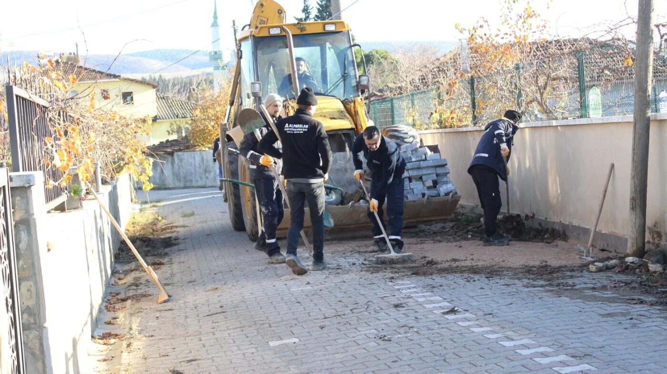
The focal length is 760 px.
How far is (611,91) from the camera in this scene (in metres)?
9.05

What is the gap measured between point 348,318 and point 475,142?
23.6 ft

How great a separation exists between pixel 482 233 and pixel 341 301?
457cm

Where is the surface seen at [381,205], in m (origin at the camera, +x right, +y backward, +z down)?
(0.63, -9.96, 0.25)

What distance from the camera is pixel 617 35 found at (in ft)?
29.8

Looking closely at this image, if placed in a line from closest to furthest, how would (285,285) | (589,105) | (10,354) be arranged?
(10,354) → (285,285) → (589,105)

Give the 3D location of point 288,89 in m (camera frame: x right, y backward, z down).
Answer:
(-0.66, -11.31, -1.45)

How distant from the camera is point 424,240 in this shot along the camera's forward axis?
10898 mm

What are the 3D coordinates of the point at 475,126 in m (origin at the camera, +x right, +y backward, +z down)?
(2.48, -13.25, -1.06)

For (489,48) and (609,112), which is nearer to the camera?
(609,112)

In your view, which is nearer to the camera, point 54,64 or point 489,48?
point 54,64

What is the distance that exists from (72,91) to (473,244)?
678 cm

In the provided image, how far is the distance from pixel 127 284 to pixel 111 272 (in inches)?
20.1

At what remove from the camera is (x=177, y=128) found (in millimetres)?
52875

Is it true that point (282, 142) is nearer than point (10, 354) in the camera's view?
No

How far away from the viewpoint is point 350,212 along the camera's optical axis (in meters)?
10.3

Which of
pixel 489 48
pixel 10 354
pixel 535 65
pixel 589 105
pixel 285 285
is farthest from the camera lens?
pixel 489 48

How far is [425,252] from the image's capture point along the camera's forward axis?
972 cm

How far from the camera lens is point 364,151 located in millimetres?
9703

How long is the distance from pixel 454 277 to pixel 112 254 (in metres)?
4.60

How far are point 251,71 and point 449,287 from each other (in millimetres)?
5442

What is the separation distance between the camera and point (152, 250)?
38.6 ft

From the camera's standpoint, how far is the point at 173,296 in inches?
318
